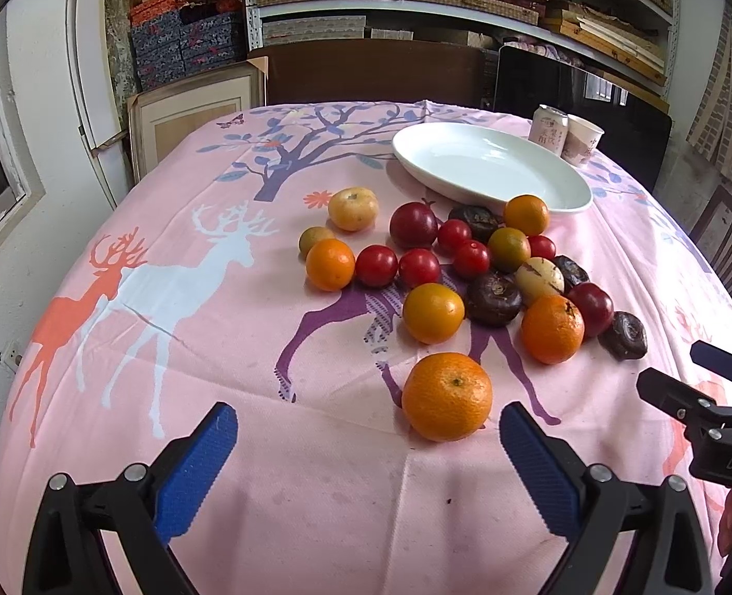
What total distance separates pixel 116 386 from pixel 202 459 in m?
0.15

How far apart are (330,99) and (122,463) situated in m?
1.25

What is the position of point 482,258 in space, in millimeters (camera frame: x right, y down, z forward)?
(85, -29, 223)

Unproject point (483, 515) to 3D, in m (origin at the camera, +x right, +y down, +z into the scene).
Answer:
(0.060, 0.109, 0.126)

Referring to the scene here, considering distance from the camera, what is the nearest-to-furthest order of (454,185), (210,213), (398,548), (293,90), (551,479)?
(551,479), (398,548), (454,185), (210,213), (293,90)

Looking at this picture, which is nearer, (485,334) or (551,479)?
(551,479)

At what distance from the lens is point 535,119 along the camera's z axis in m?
0.42

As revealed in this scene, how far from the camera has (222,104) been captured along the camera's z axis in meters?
0.97

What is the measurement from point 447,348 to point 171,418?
0.585ft

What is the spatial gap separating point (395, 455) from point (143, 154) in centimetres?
149.0

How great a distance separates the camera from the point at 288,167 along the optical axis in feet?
1.21

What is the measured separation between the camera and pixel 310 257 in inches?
8.41

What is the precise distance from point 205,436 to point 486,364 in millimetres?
167

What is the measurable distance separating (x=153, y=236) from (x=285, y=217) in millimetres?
142

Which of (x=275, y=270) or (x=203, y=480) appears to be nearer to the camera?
(x=203, y=480)

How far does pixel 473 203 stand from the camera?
0.919 feet

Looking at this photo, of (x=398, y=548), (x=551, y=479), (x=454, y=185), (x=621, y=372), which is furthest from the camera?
(x=454, y=185)

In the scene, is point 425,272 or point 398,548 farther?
point 425,272

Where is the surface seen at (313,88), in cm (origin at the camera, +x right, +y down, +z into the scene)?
(-19.9, -79.5, 101.1)

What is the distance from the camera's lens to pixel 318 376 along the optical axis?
18.3 cm

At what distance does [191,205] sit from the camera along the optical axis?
0.31m

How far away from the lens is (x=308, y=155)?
0.40 m

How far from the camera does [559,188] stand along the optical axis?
349 mm
